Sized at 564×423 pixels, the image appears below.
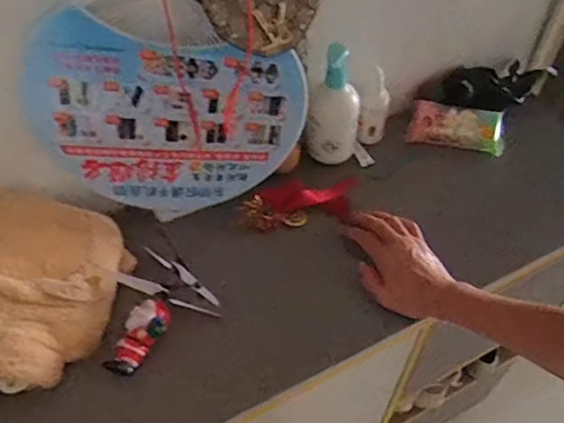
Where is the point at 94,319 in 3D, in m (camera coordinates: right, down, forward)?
(-0.193, 0.112, 0.592)

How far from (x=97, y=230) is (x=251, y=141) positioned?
200 mm

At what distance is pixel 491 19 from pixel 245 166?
2.578 feet

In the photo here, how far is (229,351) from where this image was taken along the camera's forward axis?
2.617 feet

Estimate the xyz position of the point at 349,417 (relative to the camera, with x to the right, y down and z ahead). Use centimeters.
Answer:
(15.9, 48.8, 129.3)

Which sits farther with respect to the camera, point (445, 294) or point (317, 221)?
point (317, 221)

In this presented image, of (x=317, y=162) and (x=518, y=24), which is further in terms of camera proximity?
(x=518, y=24)

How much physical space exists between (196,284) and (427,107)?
1.387 ft

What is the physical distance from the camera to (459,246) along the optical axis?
3.100 feet

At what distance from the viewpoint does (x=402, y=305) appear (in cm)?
60.6

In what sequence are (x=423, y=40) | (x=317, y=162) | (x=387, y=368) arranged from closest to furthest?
(x=317, y=162) → (x=387, y=368) → (x=423, y=40)

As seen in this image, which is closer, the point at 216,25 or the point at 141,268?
the point at 216,25

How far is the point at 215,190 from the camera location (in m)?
0.67

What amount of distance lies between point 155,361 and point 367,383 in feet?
2.07

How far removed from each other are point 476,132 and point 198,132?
1.322ft

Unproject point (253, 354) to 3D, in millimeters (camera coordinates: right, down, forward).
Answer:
(-40, 205, 796)

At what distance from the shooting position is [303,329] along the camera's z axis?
778 mm

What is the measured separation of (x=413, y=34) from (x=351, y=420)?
3.180 feet

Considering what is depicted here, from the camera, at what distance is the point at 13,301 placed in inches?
22.35

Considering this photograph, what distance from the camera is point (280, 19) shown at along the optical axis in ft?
1.75

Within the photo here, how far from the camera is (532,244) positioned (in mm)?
863

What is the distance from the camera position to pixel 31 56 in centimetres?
53.1

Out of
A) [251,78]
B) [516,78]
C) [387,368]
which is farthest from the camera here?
[387,368]
